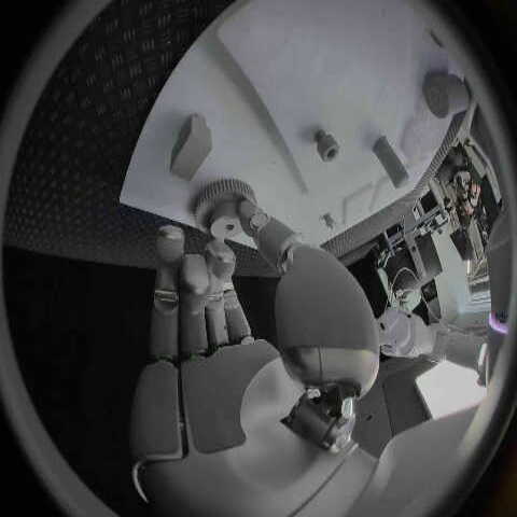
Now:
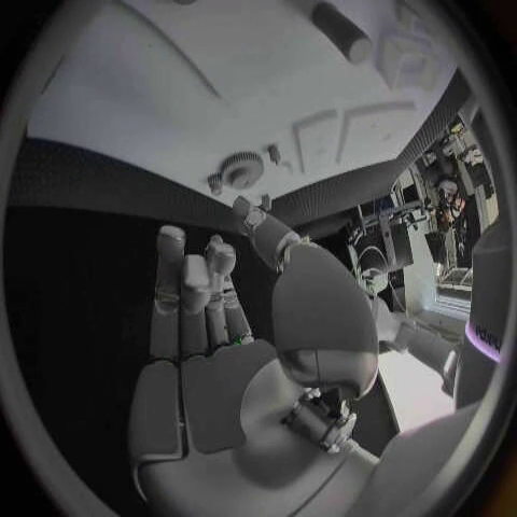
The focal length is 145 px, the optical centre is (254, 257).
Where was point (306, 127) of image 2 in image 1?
[352, 199]
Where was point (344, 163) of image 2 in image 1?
[375, 209]
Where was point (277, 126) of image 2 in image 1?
[333, 202]
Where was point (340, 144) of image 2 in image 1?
[373, 200]
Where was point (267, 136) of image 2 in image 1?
[325, 209]
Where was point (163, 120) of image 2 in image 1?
[260, 208]
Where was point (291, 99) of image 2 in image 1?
[346, 185]
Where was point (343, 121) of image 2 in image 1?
[376, 186]
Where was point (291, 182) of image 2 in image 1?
[333, 233]
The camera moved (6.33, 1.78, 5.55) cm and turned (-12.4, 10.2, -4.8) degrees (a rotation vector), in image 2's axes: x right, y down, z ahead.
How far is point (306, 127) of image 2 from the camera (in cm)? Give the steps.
Same point in image 1: (352, 199)
Lens distortion: too large to triangulate
Depth: about 13.0 cm
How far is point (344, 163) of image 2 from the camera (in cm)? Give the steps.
Same point in image 1: (375, 209)
Lens distortion: too large to triangulate
Depth: about 22.0 cm
